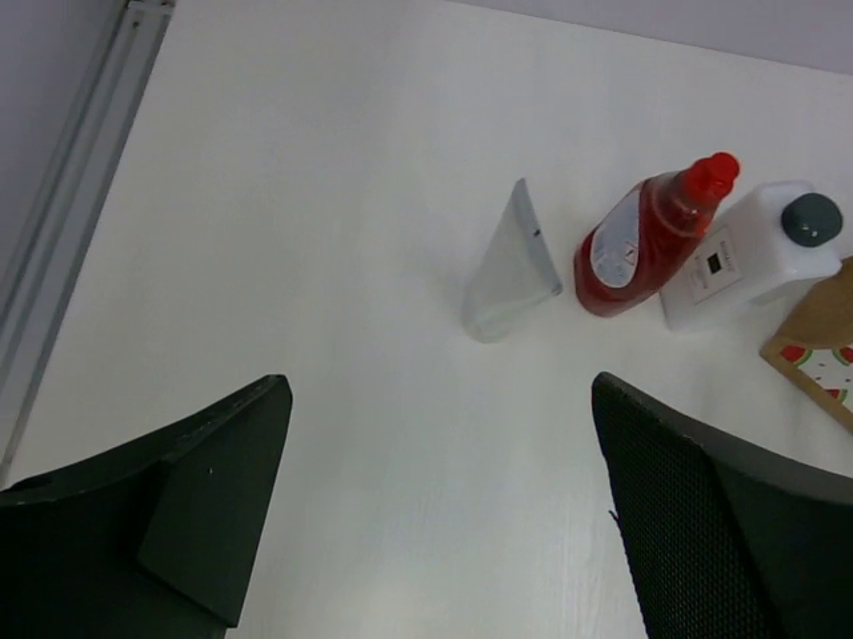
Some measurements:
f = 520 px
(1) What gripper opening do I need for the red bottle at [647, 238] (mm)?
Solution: Roughly 67 mm
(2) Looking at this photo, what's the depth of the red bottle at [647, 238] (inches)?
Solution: Roughly 15.0 in
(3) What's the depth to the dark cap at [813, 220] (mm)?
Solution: Roughly 344 mm
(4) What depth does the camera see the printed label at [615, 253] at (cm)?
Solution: Roughly 43.0 cm
